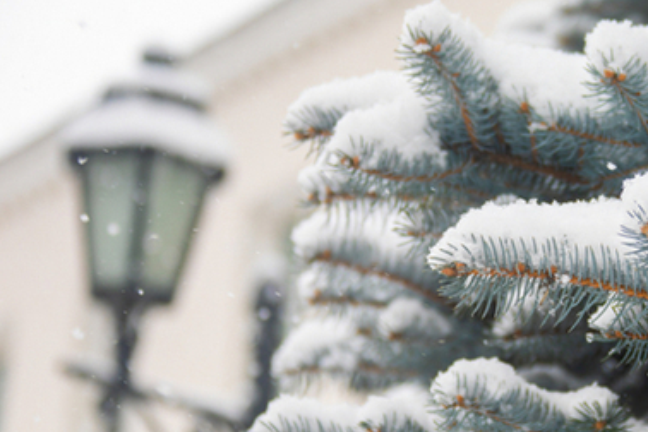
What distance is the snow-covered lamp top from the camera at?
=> 2.98 m
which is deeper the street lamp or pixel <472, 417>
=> the street lamp
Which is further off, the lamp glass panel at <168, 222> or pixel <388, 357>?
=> the lamp glass panel at <168, 222>
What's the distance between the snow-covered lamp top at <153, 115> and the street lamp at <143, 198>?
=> 0.25 m
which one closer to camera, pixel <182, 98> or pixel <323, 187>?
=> pixel <323, 187>
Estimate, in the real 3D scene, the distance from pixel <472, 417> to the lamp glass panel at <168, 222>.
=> 1.46 m
